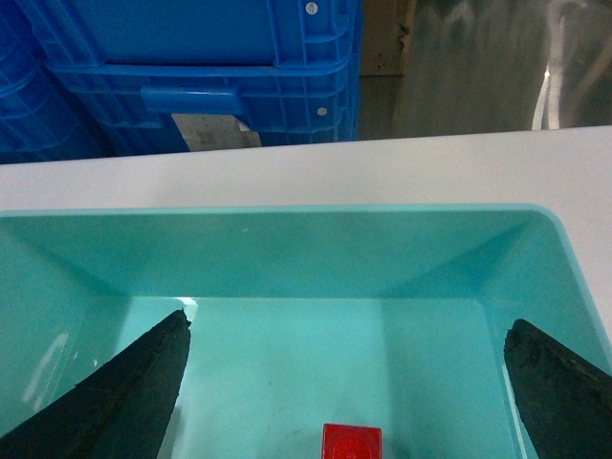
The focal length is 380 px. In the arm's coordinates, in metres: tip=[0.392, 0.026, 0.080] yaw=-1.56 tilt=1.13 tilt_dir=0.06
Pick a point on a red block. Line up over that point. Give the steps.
Red block: pixel (352, 442)
Spot straight below the gripper: (350, 425)
Gap right in the image ≈ 0.001 m
Gap up in the image ≈ -0.015 m
Image right, in the arm's axes = (cos(yaw), sin(yaw)) = (cos(-1.56), sin(-1.56)) = (0.011, -1.000)
Image up, in the arm's axes = (-sin(yaw), cos(yaw)) = (1.000, 0.011)
Move = gap right · image right + gap up · image up = 0.001 · (0.011, -1.000) + (-0.015) · (1.000, 0.011) = (-0.015, -0.001) m
Target = tip + move = (0.392, 0.026) + (-0.015, -0.001) = (0.377, 0.025) m
Distance to move = √((-0.015)² + (-0.001)²) = 0.015 m
Lined up to begin with (within 0.02 m)? 0.015 < 0.02, so yes
